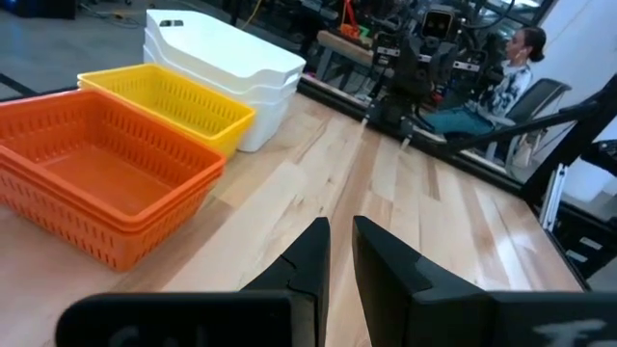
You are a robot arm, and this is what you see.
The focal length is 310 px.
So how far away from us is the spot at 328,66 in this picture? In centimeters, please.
229.8 centimeters, roughly.

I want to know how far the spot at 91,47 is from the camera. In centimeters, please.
265.2 centimeters from the camera.

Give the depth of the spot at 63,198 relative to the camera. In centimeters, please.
Roughly 20.5 centimeters from the viewpoint.

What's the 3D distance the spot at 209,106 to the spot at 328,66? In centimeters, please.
The distance is about 204.4 centimeters.

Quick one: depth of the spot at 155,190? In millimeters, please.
I'd estimate 314 millimeters.

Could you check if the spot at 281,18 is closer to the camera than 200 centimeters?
no

